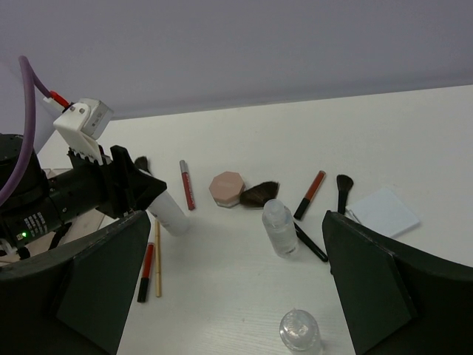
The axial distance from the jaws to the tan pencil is 0.20 meters.
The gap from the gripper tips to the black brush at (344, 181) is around 0.39 meters.
